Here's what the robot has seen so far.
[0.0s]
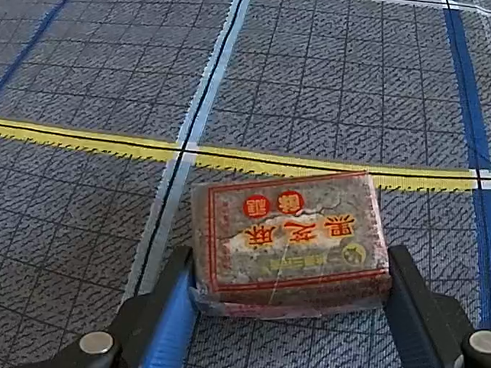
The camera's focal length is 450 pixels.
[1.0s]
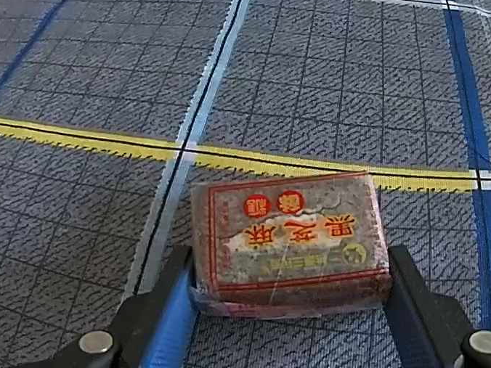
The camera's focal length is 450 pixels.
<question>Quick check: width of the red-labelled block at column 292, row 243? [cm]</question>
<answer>around 4.8 centimeters</answer>
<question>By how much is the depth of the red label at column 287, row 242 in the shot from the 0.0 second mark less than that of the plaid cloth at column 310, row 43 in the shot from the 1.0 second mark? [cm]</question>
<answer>8.4 centimeters</answer>
